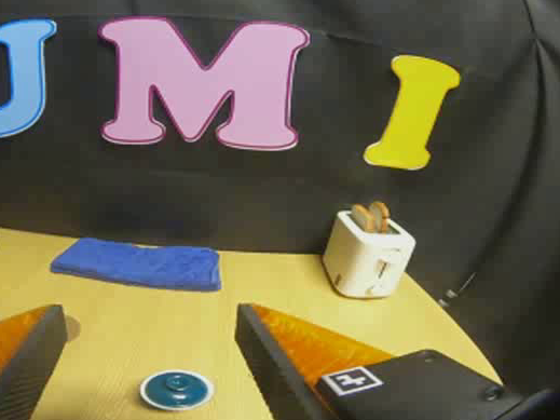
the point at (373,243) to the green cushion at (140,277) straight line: not in frame
spatial distance the point at (369,43) to the point at (248,117): 32 centimetres
the teal teacup lid-the point at (122,184) closer to camera: the teal teacup lid
the point at (67,45) distance to camera: 50 centimetres
